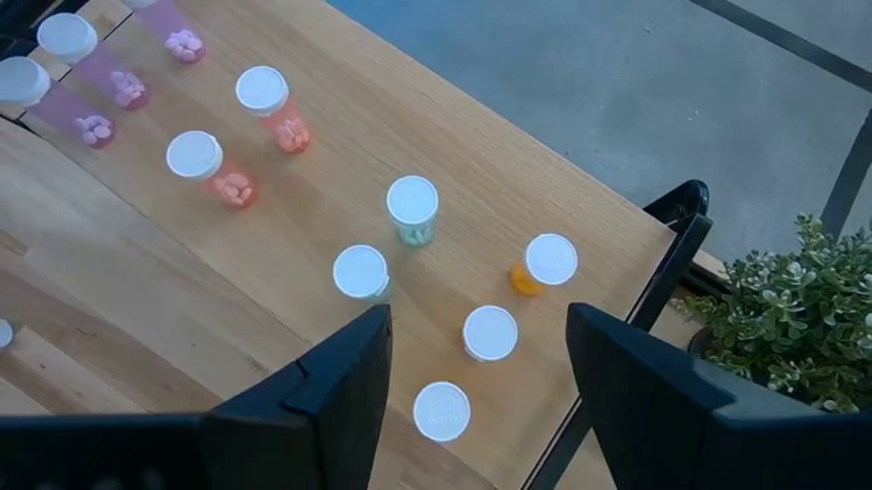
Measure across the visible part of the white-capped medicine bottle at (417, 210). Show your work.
True span: about 2.5 cm
Edge pixels: (387, 210), (438, 210)
Span in pixels = 438 - 387 = 51 px
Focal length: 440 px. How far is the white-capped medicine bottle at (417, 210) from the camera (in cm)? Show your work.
Depth = focal length * true span / span in pixels = 440 * 2.5 / 51 = 21.6 cm
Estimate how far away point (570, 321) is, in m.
0.105
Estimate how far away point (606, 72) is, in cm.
145.9
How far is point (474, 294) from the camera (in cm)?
27.8
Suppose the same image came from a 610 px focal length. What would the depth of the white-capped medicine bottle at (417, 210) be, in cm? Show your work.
Depth = focal length * true span / span in pixels = 610 * 2.5 / 51 = 29.9 cm
